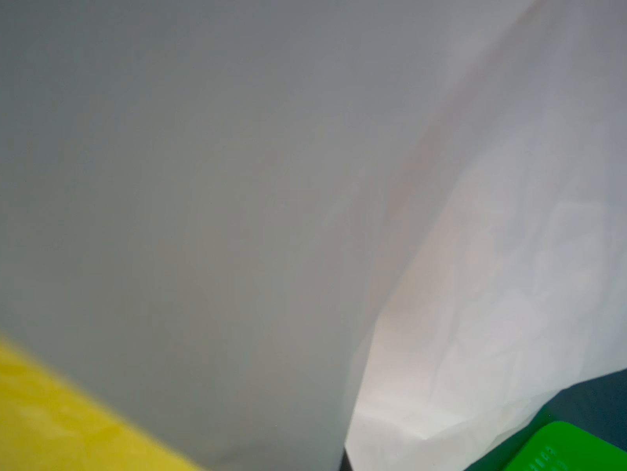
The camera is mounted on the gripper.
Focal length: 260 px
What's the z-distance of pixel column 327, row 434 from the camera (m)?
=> 0.070 meters
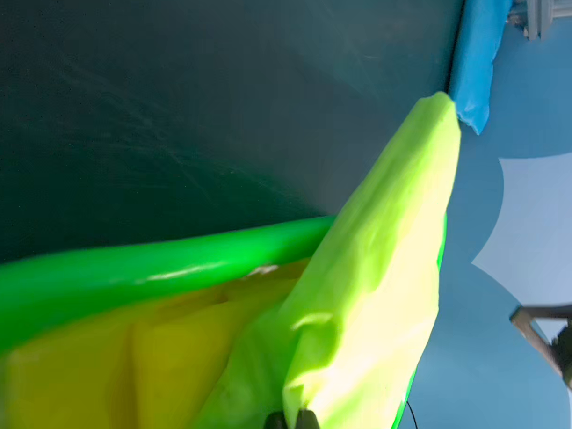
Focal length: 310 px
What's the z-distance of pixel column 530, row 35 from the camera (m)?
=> 0.588 meters
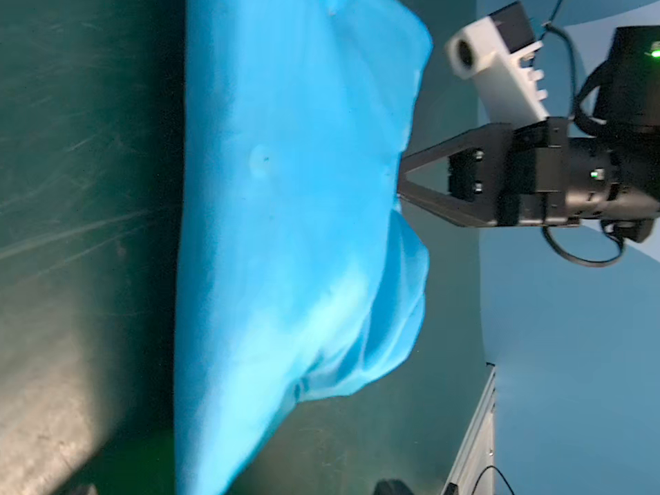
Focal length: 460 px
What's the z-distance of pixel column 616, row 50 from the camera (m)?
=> 0.359 meters
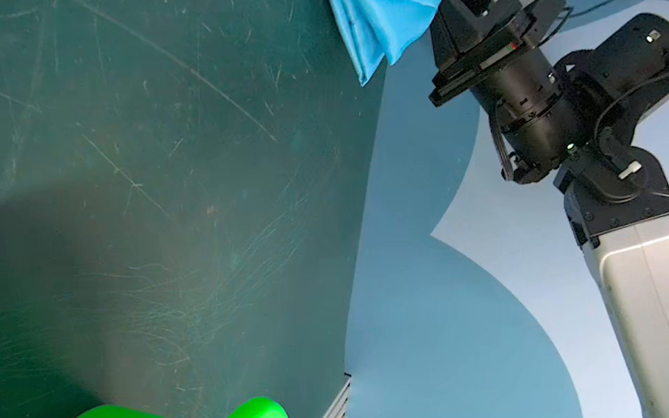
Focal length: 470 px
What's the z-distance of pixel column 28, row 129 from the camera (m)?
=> 0.158 meters
